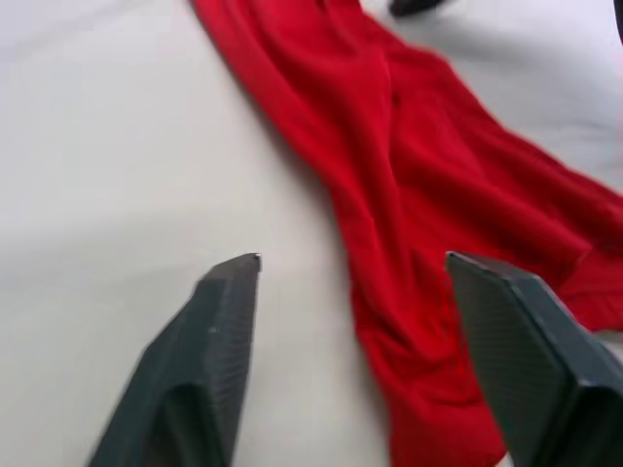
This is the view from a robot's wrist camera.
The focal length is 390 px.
[request] In the actual world, the spot at x=379, y=197 is how far from the spot at x=424, y=184?
[reply] around 3 cm
[request] Q: distance between the spot at x=375, y=125 and the spot at x=151, y=384?
[reply] around 14 cm
[request] How far from the camera would you say the spot at x=151, y=384 is?
[reply] around 6 cm
